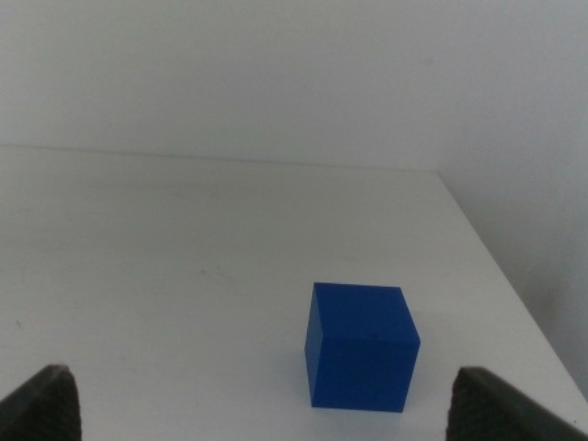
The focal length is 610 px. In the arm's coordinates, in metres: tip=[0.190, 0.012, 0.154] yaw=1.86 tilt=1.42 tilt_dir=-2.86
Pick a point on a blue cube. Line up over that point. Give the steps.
Blue cube: at (362, 344)
Going straight down, the gripper lands: below the image
Gap right in the image ≈ 0.068 m
Gap up in the image ≈ 0.165 m
Image right, in the arm's axes = (cos(yaw), sin(yaw)) = (cos(1.86), sin(1.86)) = (-0.285, 0.958)
Image up, in the arm's axes = (-sin(yaw), cos(yaw)) = (-0.958, -0.285)
Move = gap right × image right + gap up × image up = 0.068 × (-0.285, 0.958) + 0.165 × (-0.958, -0.285) = (-0.177, 0.018) m
Goal = tip + move = (0.190, 0.012) + (-0.177, 0.018) = (0.013, 0.030) m
Distance to move = √((-0.177)² + 0.018²) = 0.178 m
Lined up before the move (within 0.02 m)? 0.178 ≥ 0.02, so no
